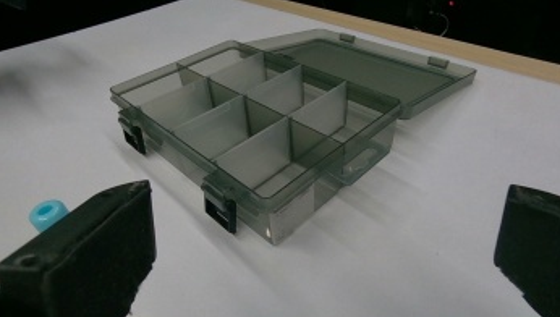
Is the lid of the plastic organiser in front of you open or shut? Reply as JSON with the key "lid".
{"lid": "open"}
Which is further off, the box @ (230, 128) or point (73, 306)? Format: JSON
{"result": "box @ (230, 128)"}
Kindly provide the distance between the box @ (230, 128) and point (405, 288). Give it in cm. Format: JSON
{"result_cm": 16.8}
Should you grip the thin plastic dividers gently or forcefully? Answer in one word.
Gently
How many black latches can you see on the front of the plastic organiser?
There are two black latches on the front.
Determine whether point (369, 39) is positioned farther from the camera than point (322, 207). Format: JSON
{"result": true}
